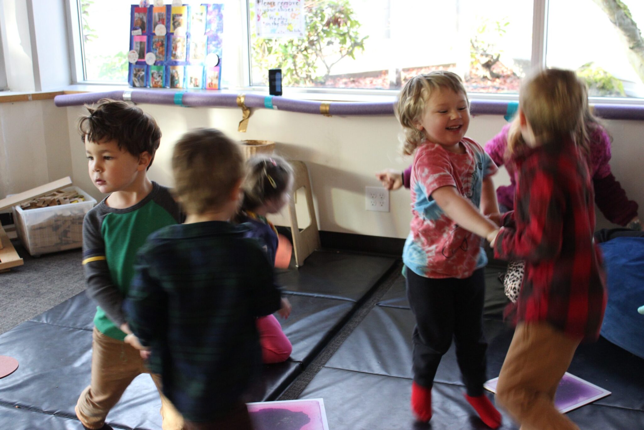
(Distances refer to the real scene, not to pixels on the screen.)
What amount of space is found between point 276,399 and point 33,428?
71 cm

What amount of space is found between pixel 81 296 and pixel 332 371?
1.32m

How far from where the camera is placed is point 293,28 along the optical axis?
11.0 feet

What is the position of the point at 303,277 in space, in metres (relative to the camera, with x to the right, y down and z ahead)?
(-0.09, 0.30, 2.88)

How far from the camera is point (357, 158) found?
10.2 feet

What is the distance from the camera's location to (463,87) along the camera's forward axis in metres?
1.55

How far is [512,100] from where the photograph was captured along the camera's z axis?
9.43 ft

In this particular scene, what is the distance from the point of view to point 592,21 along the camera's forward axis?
109 inches

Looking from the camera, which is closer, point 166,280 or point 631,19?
point 166,280

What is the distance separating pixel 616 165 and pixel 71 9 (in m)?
3.41

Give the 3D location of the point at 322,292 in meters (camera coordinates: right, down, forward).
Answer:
(0.00, 0.35, 2.70)

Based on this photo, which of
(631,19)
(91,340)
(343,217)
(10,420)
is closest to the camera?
(10,420)

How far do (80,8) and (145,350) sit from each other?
11.4 feet

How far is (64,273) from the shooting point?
3.03m

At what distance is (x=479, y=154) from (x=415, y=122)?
0.19 metres

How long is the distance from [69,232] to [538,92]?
2.83 m

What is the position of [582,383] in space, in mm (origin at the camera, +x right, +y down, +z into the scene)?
(822, 531, 1893)

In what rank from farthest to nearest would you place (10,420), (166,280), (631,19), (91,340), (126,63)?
(126,63)
(631,19)
(91,340)
(10,420)
(166,280)

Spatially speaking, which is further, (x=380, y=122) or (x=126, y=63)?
(x=126, y=63)

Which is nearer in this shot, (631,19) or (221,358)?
(221,358)

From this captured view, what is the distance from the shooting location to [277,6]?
3.35 metres

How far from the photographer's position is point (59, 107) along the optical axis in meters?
3.76

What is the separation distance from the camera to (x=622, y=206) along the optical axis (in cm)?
250
